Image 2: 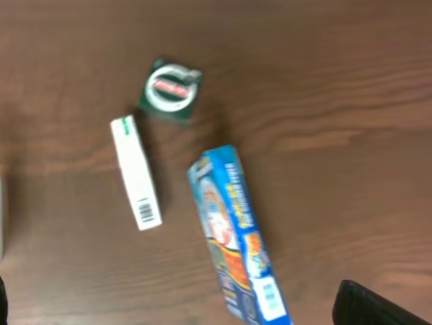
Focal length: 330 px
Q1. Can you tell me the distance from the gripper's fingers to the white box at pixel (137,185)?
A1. Something like 258 millimetres.

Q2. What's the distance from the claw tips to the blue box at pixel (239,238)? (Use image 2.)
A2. Close to 208 millimetres.

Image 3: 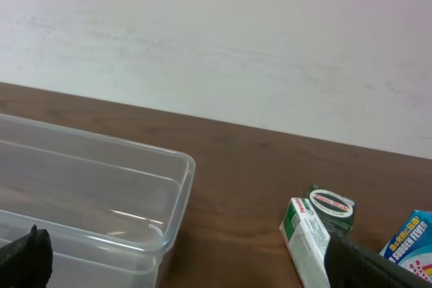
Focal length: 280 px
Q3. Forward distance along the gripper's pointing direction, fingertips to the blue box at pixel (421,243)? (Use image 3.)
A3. It's 118 millimetres.

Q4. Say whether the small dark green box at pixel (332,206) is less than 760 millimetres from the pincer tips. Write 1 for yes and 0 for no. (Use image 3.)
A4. 1

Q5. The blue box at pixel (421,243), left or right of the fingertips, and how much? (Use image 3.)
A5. 207 millimetres right.

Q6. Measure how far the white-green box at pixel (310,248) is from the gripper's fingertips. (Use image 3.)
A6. 222 millimetres in a straight line.

